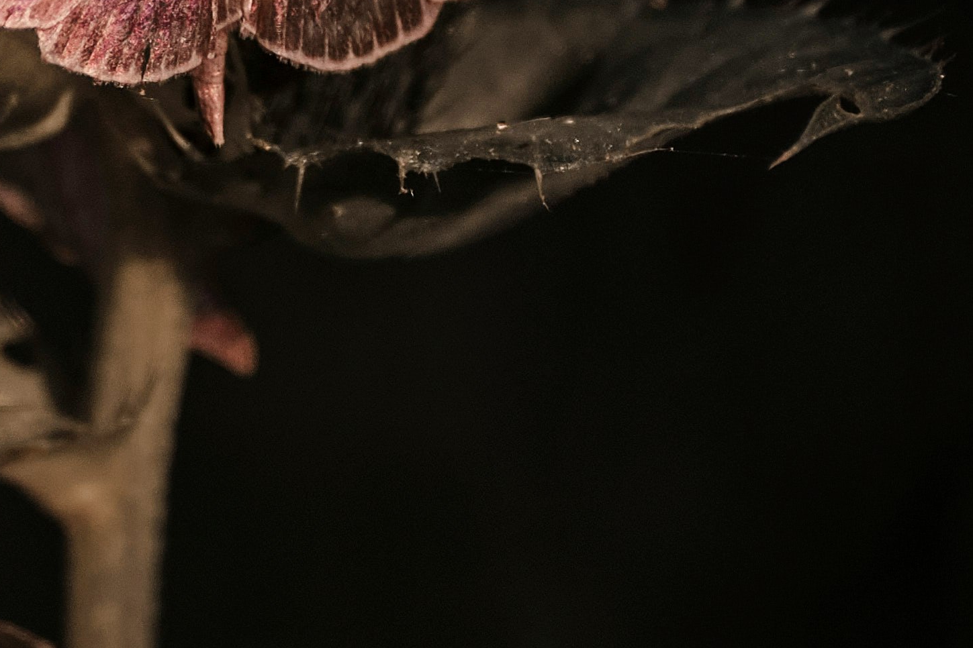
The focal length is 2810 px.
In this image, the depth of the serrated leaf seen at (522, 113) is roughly 13 cm.
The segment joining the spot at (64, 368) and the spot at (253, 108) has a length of 2 cm.
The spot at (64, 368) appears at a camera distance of 14 cm.
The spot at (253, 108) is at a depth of 12 cm.
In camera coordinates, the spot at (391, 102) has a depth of 13 cm.
